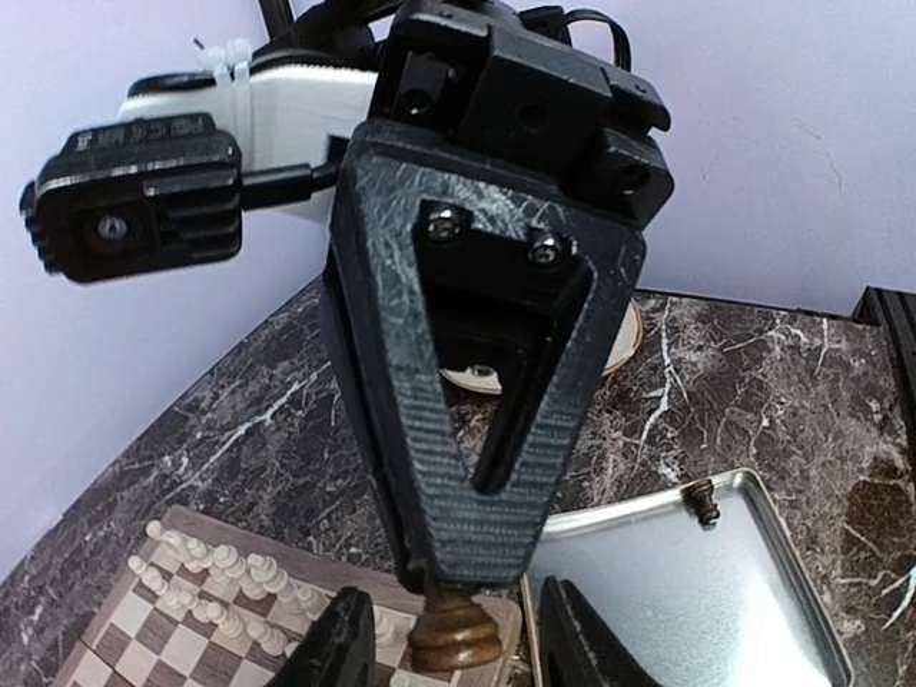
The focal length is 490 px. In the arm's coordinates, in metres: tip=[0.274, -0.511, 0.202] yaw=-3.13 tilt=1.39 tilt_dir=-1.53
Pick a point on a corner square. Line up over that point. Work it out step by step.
Corner square: pixel (182, 651)
Going straight down, the gripper lands at: (457, 606)
Error right in the picture ≈ -0.210 m
Error up in the picture ≈ 0.042 m (measured in the arm's xy plane; from this camera angle, the point appears below the landing spot)
Picture right, in the arm's axes = (cos(yaw), sin(yaw)) = (cos(-3.13), sin(-3.13)) = (-1.000, -0.012)
Picture up, in the arm's axes = (-sin(yaw), cos(yaw)) = (0.012, -1.000)
Move = error right * picture right + error up * picture up = -0.210 * (-1.000, -0.012) + 0.042 * (0.012, -1.000) = (0.211, -0.039) m
New position = tip + move = (0.274, -0.511) + (0.211, -0.039) = (0.485, -0.550) m
Length of the move = sqrt(0.211^2 + (-0.039)^2) = 0.215 m
Lined up already (within 0.02 m)? 0.215 >= 0.02, so no
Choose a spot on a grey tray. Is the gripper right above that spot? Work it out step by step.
Grey tray: pixel (713, 607)
Going straight down, the gripper lands at: (457, 606)
Error right in the picture ≈ 0.115 m
Error up in the picture ≈ 0.056 m
Picture right, in the arm's axes = (cos(yaw), sin(yaw)) = (cos(-3.13), sin(-3.13)) = (-1.000, -0.012)
Picture up, in the arm's axes = (-sin(yaw), cos(yaw)) = (0.012, -1.000)
Move = error right * picture right + error up * picture up = 0.115 * (-1.000, -0.012) + 0.056 * (0.012, -1.000) = (-0.114, -0.057) m
New position = tip + move = (0.274, -0.511) + (-0.114, -0.057) = (0.160, -0.568) m
Length of the move = sqrt((-0.114)^2 + (-0.057)^2) = 0.127 m
Lined up (within 0.02 m)? 0.127 >= 0.02, so no
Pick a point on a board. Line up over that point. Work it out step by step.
Board: pixel (138, 643)
Going straight down, the gripper lands at: (457, 606)
Error right in the picture ≈ -0.252 m
Error up in the picture ≈ 0.043 m (measured in the arm's xy plane; from this camera angle, the point appears below the landing spot)
Picture right, in the arm's axes = (cos(yaw), sin(yaw)) = (cos(-3.13), sin(-3.13)) = (-1.000, -0.012)
Picture up, in the arm's axes = (-sin(yaw), cos(yaw)) = (0.012, -1.000)
Move = error right * picture right + error up * picture up = -0.252 * (-1.000, -0.012) + 0.043 * (0.012, -1.000) = (0.253, -0.040) m
New position = tip + move = (0.274, -0.511) + (0.253, -0.040) = (0.527, -0.551) m
Length of the move = sqrt(0.253^2 + (-0.040)^2) = 0.256 m
Lined up already (within 0.02 m)? 0.256 >= 0.02, so no
